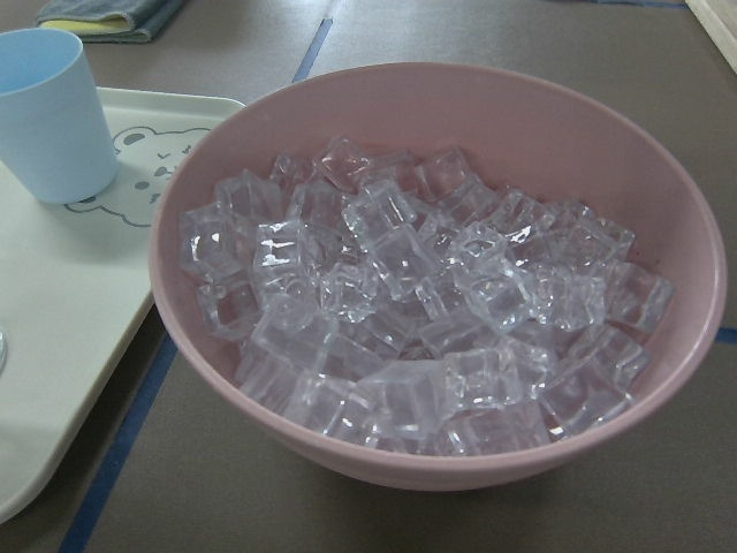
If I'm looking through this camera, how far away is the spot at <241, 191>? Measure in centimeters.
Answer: About 22.7 centimeters from the camera.
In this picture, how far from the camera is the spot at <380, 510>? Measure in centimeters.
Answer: 21.9 centimeters, roughly.
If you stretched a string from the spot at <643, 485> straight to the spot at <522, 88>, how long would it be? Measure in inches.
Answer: It comes to 7.3 inches.
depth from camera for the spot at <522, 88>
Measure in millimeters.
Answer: It's about 254 millimeters away.
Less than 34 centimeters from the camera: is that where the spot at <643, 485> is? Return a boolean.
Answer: true
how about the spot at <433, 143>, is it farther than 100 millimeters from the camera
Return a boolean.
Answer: true
